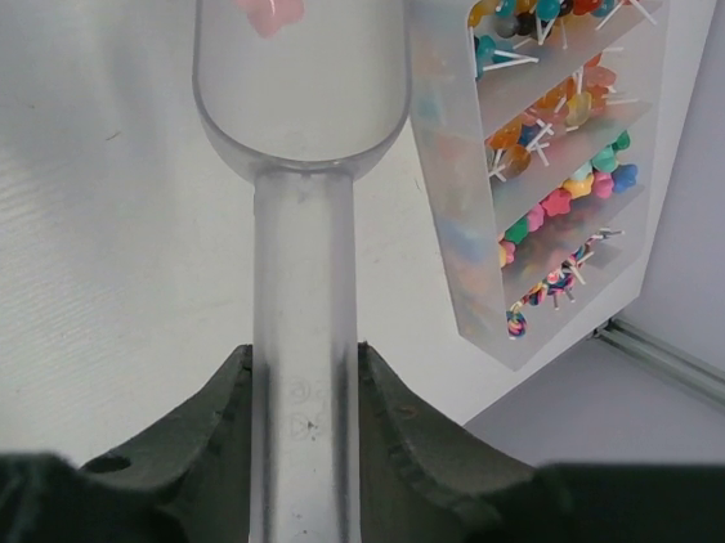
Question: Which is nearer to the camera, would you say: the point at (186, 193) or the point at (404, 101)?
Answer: the point at (404, 101)

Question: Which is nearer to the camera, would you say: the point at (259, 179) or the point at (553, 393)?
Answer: the point at (259, 179)

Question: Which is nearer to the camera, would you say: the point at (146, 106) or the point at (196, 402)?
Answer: the point at (196, 402)

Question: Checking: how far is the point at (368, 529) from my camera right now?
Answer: 10.1 cm

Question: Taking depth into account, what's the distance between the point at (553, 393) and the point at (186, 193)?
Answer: 54.8 cm

